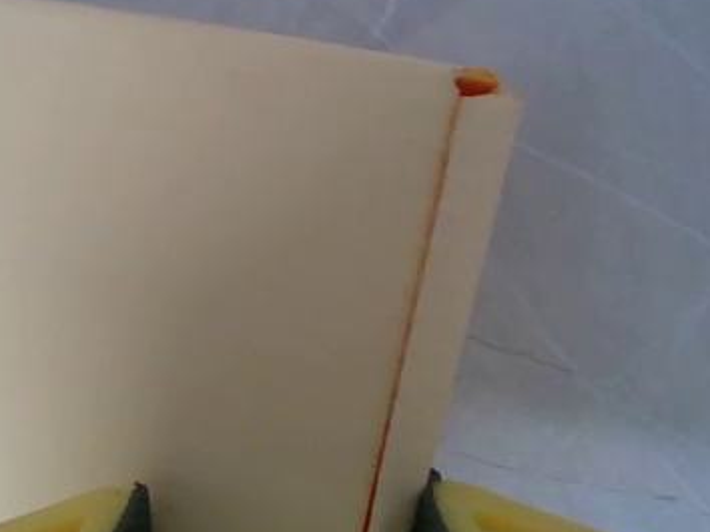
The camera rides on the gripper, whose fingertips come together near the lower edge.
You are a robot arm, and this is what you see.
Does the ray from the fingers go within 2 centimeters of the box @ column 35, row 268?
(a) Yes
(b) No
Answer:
b
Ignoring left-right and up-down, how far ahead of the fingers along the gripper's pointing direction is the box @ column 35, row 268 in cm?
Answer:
2.0 centimeters
